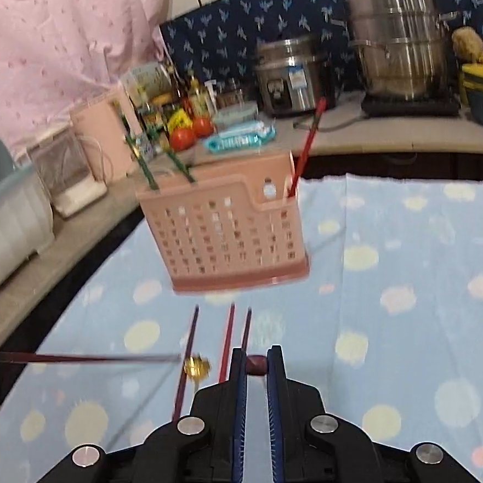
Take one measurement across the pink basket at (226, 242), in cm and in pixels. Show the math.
Actual size ≈ 16.1 cm
Edge pixels: (212, 165), (246, 286)
Size in pixels = √((246 - 212)² + (286 - 165)²) = 126 px
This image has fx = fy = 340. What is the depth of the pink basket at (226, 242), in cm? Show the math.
Distance from the camera = focal length · actual size / size in pixels = 340 · 16.1 / 126 = 43.4 cm
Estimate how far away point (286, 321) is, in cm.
37.5
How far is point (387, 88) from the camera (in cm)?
78.6
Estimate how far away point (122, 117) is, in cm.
84.4
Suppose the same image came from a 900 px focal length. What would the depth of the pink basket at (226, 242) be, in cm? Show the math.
Distance from the camera = focal length · actual size / size in pixels = 900 · 16.1 / 126 = 115.0 cm
